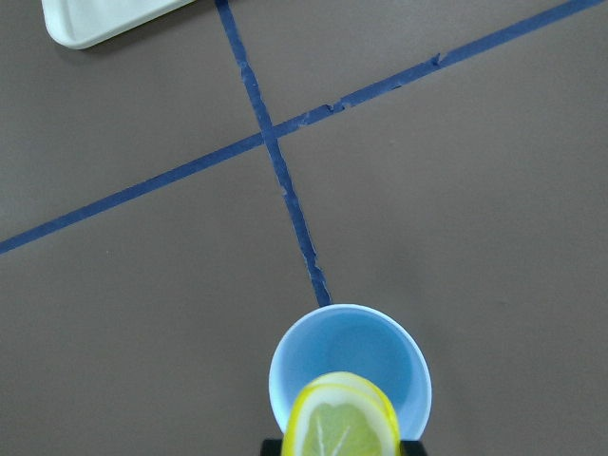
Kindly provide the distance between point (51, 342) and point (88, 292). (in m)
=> 0.050 m
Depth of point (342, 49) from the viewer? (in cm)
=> 32.2 cm
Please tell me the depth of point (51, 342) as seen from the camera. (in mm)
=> 343 mm
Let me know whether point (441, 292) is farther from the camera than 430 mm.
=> no
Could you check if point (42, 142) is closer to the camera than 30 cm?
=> no
